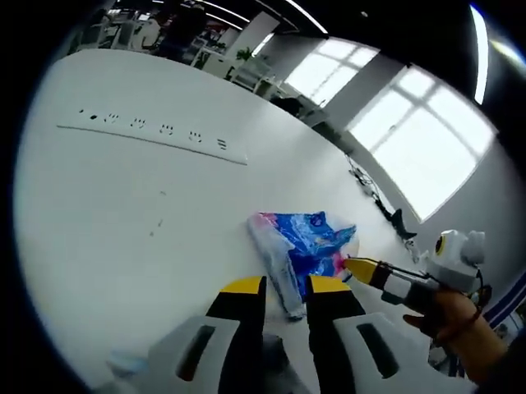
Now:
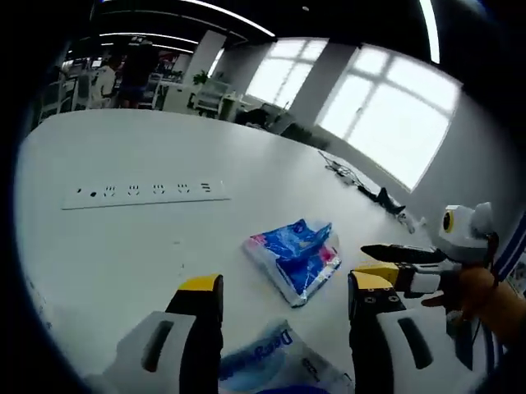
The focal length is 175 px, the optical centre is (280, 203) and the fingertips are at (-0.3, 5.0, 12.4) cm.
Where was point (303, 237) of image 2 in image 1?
[320, 233]
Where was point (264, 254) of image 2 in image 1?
[271, 239]
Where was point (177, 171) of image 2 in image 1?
[195, 121]
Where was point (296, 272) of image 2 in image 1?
[303, 273]
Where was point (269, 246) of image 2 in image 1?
[279, 231]
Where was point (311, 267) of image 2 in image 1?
[321, 271]
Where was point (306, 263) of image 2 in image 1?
[318, 265]
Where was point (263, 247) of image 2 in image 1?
[273, 230]
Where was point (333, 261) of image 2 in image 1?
[344, 271]
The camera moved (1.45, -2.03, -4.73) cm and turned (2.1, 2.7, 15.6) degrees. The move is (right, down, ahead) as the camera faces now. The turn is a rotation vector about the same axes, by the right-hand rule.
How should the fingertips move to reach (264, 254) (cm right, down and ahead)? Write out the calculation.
Same point in image 1: (271, 239)
Lens distortion: too large to triangulate
Estimated depth ≈ 18.2 cm
Right of the camera ≈ -1.8 cm
Down from the camera ≈ 5.5 cm
Offset = (right, down, depth) − fingertips = (-1.8, 5.5, 18.2) − (-0.3, 5.0, 12.4) = (-1.5, 0.5, 5.8) cm
Between the fingers? no
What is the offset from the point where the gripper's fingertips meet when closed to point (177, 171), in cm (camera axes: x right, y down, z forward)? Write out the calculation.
Same point in image 1: (195, 121)
Lens distortion: too large to triangulate
Estimated depth ≈ 27.6 cm
Right of the camera ≈ -18.9 cm
Down from the camera ≈ -5.9 cm
Offset = (right, down, depth) − fingertips = (-18.9, -5.9, 27.6) − (-0.3, 5.0, 12.4) = (-18.6, -10.9, 15.2) cm
Between the fingers? no
